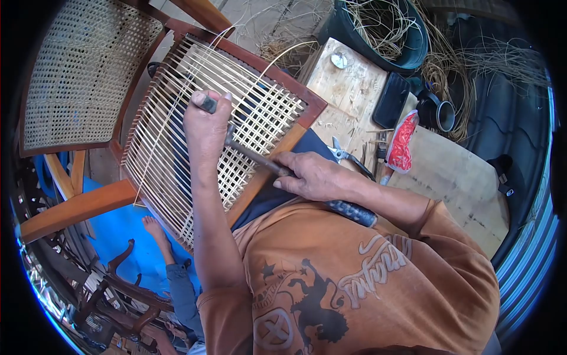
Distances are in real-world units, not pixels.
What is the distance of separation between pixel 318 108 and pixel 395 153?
28.3 centimetres

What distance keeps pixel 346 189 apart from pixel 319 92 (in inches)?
10.59

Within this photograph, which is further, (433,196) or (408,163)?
(408,163)

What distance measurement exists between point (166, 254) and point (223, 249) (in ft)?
2.571

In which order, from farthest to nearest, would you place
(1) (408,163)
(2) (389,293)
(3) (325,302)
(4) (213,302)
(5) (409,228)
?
(1) (408,163) → (5) (409,228) → (4) (213,302) → (3) (325,302) → (2) (389,293)

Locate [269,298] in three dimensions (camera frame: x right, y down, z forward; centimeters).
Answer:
(-2.6, 18.2, 21.7)

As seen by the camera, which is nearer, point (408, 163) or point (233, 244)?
point (233, 244)

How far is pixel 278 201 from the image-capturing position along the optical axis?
1.219 ft

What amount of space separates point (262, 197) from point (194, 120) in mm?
223

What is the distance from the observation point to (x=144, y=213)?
700mm

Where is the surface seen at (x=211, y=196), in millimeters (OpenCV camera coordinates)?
(-109, 35, 242)

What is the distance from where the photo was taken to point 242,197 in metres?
0.358

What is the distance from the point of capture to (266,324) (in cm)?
17.5

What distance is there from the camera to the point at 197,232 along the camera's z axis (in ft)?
0.789

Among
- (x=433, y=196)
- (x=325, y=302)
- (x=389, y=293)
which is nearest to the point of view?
(x=389, y=293)

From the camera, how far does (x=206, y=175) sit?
0.763ft

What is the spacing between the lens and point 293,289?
19.8 centimetres

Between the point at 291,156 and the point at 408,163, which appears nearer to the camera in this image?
the point at 291,156

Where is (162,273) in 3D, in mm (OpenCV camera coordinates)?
(-876, 706, 901)

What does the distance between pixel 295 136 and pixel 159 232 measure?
0.922m

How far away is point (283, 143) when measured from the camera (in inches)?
12.98

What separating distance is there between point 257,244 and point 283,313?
150mm

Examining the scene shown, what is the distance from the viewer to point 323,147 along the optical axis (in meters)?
0.387
